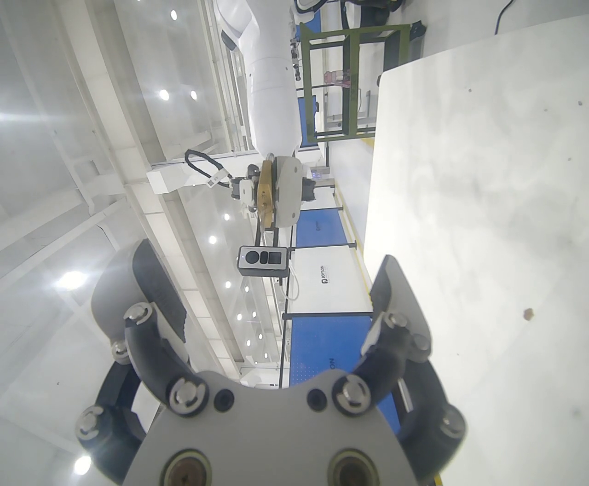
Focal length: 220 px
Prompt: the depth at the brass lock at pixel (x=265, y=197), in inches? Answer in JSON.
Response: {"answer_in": 6.7}

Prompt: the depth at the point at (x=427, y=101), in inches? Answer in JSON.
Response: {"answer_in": 13.7}

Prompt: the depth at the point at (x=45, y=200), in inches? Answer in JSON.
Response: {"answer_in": 92.5}

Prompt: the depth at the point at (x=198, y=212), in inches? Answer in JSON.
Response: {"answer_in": 178.4}

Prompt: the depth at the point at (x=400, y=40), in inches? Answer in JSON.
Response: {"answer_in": 51.5}

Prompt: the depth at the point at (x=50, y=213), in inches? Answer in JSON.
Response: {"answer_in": 94.3}

